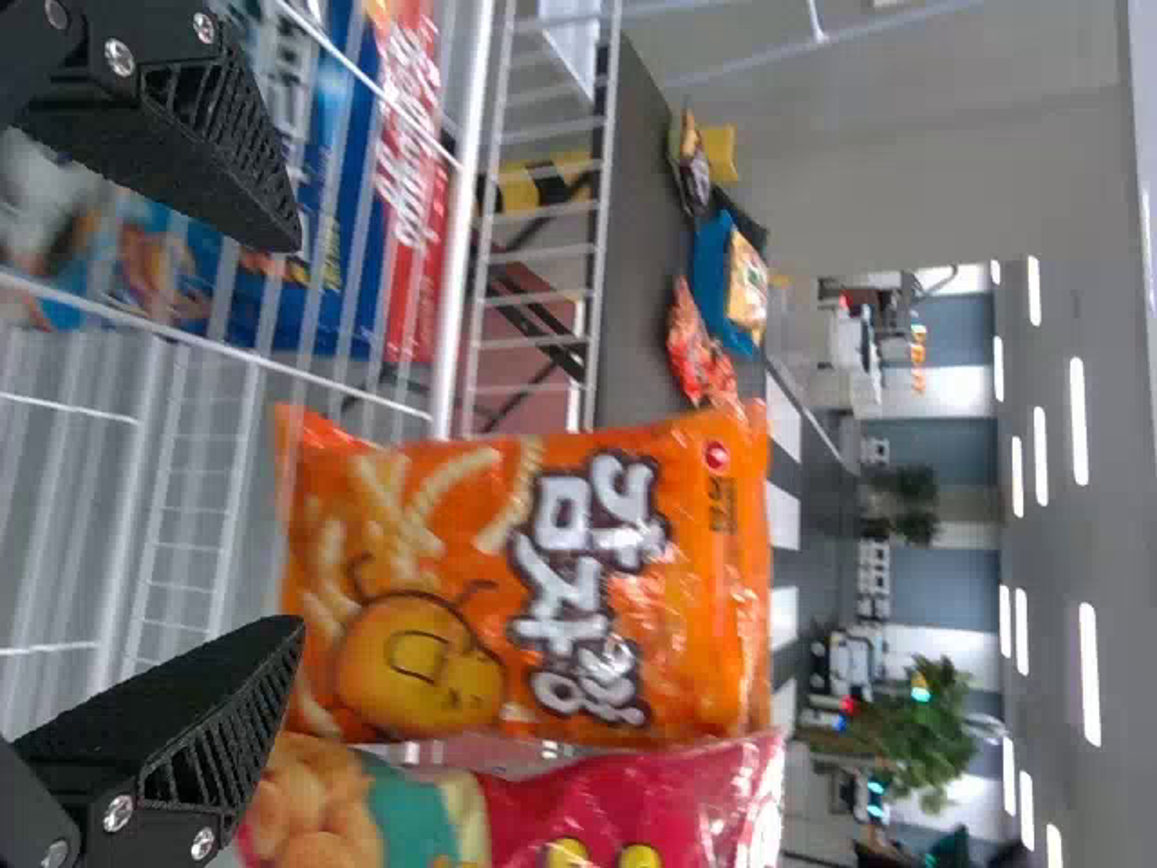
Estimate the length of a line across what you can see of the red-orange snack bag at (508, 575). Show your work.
Real size ≈ 21.0 cm
Endpoints: (284, 578), (769, 572)
Size in pixels = √((769 - 284)² + (578 - 572)²) = 485 px
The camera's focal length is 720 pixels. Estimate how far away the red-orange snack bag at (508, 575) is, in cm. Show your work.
Depth = focal length · real size / size in pixels = 720 · 21.0 / 485 = 31.2 cm
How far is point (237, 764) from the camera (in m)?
0.119
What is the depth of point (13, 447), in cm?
46.5
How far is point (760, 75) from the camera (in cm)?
155.5
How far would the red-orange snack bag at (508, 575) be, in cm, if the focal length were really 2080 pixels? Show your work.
Depth = focal length · real size / size in pixels = 2080 · 21.0 / 485 = 90.1 cm
